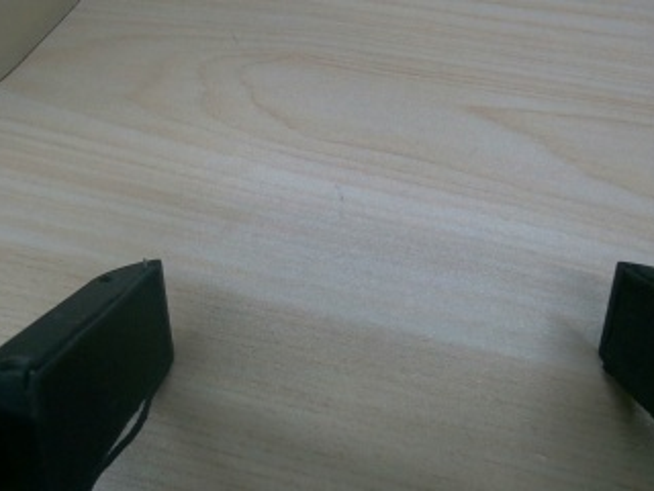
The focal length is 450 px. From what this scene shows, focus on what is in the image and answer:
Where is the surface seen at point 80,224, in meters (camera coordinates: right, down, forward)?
(-0.080, -0.007, 0.148)

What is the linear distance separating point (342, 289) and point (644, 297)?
7.5 cm

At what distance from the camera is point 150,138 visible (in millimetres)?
161

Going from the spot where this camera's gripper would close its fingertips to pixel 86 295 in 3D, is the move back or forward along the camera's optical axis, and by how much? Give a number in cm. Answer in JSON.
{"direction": "back", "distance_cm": 3.5}

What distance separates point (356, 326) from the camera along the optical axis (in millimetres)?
126

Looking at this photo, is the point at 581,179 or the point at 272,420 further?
the point at 581,179

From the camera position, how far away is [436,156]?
150mm

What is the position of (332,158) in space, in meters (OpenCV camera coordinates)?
(0.002, -0.030, 0.152)

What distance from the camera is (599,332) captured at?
0.120 metres

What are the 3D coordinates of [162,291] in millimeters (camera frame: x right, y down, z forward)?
(-32, 9, 89)

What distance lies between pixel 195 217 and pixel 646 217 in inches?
5.65

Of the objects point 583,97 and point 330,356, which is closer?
point 330,356

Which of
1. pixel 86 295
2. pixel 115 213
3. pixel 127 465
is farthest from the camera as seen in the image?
pixel 115 213

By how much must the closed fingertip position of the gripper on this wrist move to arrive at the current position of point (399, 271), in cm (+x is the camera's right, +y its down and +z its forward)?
(0.8, 0.1, 2.1)

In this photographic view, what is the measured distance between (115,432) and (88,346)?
18 millimetres

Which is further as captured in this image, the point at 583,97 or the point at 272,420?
the point at 583,97

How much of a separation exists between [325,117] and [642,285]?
113 mm

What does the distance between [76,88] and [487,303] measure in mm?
170

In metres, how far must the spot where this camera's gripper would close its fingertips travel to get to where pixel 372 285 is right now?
0.020

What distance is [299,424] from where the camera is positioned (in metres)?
0.116

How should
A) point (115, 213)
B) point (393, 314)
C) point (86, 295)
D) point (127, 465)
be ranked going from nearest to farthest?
point (86, 295), point (127, 465), point (393, 314), point (115, 213)

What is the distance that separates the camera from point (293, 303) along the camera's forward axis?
0.130m

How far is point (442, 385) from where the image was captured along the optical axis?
0.385 ft

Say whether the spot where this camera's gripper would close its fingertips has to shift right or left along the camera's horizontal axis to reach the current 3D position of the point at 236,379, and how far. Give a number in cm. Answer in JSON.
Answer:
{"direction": "left", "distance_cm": 3.8}

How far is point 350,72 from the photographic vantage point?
0.556 ft

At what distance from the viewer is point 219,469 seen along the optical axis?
0.113 m

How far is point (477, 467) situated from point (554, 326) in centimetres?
4.4
